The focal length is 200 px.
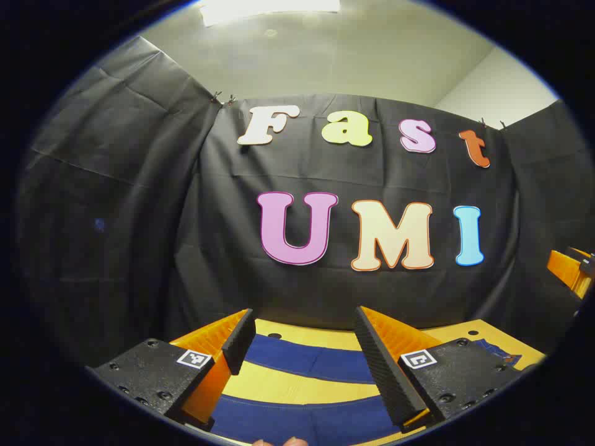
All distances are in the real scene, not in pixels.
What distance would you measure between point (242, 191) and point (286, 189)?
20.1 centimetres

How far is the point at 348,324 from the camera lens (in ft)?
2.311

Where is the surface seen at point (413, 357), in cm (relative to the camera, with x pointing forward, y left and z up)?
(5.6, -5.0, -6.7)

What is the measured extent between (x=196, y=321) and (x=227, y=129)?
45.60 inches

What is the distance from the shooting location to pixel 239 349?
0.318ft

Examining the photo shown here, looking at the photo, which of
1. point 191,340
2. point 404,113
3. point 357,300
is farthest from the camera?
point 404,113

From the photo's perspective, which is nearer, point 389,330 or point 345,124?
point 389,330

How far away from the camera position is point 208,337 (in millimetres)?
91

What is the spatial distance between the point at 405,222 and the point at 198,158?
1.049 meters

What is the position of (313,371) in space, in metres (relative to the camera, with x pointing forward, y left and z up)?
(0.417, -0.039, -0.486)

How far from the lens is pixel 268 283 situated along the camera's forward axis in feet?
2.548

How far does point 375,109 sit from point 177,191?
3.719 feet

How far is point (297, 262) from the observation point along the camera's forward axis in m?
0.747

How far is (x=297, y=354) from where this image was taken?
0.525 meters

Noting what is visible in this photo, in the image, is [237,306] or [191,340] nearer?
[191,340]

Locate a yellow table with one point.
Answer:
[282,387]

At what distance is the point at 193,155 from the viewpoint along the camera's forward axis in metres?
0.882

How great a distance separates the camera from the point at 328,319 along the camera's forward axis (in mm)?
724
